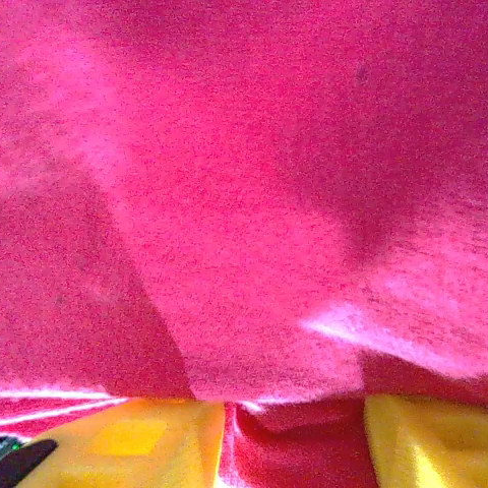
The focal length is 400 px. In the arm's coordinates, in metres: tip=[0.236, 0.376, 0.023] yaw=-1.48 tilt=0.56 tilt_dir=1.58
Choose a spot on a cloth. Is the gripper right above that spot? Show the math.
Cloth: at (287, 210)
Where the gripper would land: (296, 396)
Offset right in the picture ~ 0.004 m
Offset up in the picture ~ 0.049 m
Picture right, in the arm's axes = (cos(yaw), sin(yaw)) = (cos(-1.48), sin(-1.48)) = (0.091, -0.996)
Picture up, in the arm's axes = (-sin(yaw), cos(yaw)) = (0.996, 0.091)
Move = offset right * picture right + offset up * picture up = 0.004 * (0.091, -0.996) + 0.049 * (0.996, 0.091) = (0.049, 0.000) m
Goal = tip + move = (0.236, 0.376) + (0.049, 0.000) = (0.285, 0.376) m
Distance to move = sqrt(0.049**2 + 0.000**2) = 0.049 m
Lined up (within 0.02 m)? 0.049 >= 0.02, so no
